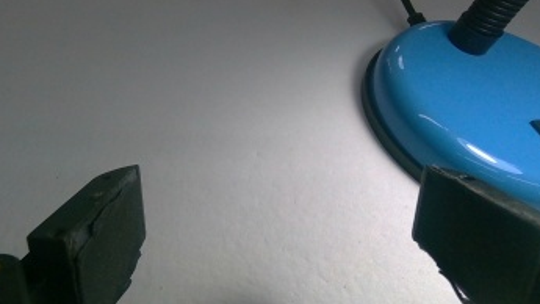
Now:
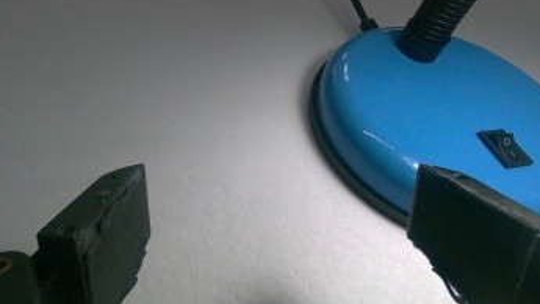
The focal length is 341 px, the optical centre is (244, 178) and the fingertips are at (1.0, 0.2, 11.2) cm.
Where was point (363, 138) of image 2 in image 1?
[418, 120]
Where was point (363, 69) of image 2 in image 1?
[417, 59]
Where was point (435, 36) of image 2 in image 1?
[488, 29]
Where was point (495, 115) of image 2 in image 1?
out of view
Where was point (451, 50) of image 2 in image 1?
[503, 44]
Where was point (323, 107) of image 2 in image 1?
[377, 93]
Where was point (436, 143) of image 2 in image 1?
[490, 129]
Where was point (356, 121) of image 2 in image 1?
[411, 105]
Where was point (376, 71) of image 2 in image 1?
[429, 61]
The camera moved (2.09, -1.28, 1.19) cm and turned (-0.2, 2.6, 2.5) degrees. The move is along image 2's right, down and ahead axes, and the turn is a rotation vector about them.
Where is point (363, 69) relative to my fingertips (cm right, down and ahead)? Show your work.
Same point in image 1: (417, 59)
Lens distortion: small
Without the rotation = (417, 59) rotated by (0.2, -2.6, -2.5) degrees = (393, 53)
Parallax in x = 393 - 363 = 30 px
Pixels from centre = 393 - 244 = 149 px
Depth = (focal length * move right - pixels from centre * move ahead) / parallax = (341 * 2.09 - 149 * 1.19) / 30 = (712.69 - 177.31) / 30 = 535.38 / 30 = 17.8 cm
Right of the camera = (x - centre x) * depth / focal length = (363 - 244) * 17.8 / 341 = 6.2 cm
Down from the camera = (y - centre y) * depth / focal length = (69 - 178) * 17.8 / 341 = -5.7 cm
From the fingertips = (right, down, depth) - fingertips = (6.2, -5.7, 17.8) - (1.0, 0.2, 11.2) = (5.2, -5.9, 6.6) cm
If I closed now, would that point be between the fingertips? no
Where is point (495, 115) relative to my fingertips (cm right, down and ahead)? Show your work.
Same point in image 1: out of view, so can't triangulate
Depth: about 16.5 cm
Right of the camera: about 12.3 cm
Down from the camera: about -3.1 cm
From the fingertips = (right, down, depth) - fingertips = (12.3, -3.1, 16.5) - (1.0, 0.2, 11.2) = (11.3, -3.3, 5.3) cm
If I closed now, would that point be between the fingertips? no
